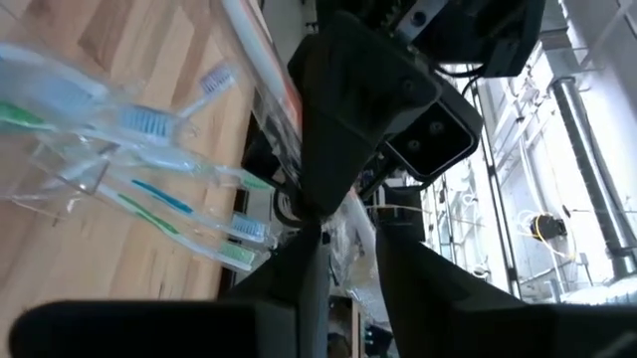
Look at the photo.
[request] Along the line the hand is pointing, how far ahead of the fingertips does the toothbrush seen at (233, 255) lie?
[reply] 12.1 cm
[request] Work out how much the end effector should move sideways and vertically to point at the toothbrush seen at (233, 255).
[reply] left: 7.8 cm; down: 8.9 cm
